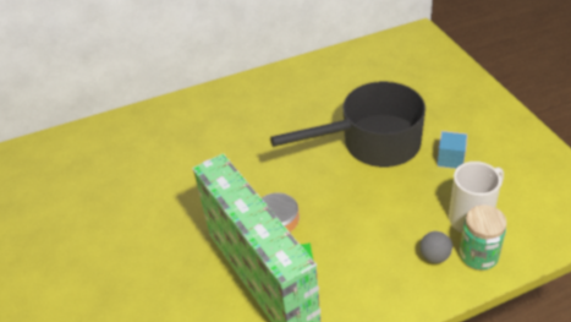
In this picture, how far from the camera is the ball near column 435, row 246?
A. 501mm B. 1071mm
B.
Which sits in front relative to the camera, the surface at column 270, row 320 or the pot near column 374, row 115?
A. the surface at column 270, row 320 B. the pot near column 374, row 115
A.
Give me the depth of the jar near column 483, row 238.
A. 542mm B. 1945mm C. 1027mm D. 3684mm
C.
